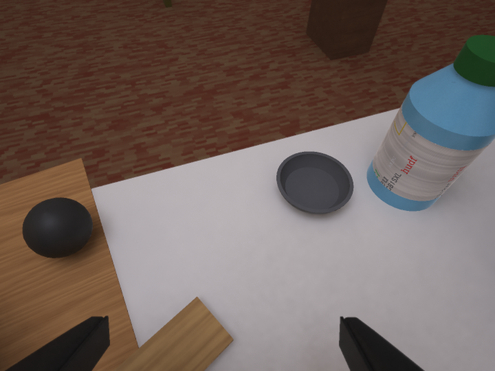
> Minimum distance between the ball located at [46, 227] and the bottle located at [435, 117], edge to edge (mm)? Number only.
214
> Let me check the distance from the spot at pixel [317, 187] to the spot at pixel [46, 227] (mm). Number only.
193
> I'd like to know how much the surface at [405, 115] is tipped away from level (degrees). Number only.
89
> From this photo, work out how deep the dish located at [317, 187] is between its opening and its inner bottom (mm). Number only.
11
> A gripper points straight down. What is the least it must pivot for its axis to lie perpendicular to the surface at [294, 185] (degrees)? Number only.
0
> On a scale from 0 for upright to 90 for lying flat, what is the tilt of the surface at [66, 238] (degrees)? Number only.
27
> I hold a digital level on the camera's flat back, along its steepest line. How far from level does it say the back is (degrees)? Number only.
36
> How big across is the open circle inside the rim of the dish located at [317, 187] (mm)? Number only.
55
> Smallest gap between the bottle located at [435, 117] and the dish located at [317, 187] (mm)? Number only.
19
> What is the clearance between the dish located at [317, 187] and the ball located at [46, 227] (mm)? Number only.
135
